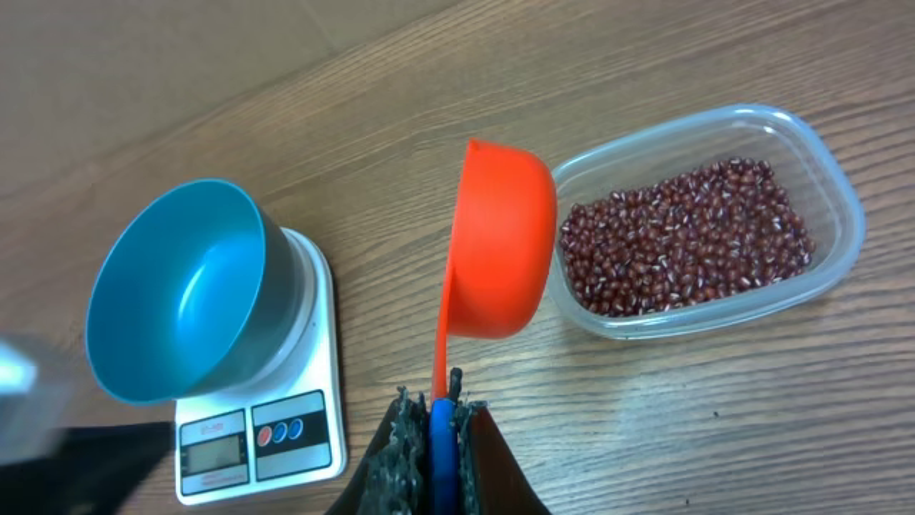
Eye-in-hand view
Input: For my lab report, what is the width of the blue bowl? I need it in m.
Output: 0.165 metres
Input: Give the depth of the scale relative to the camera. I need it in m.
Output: 0.358 metres
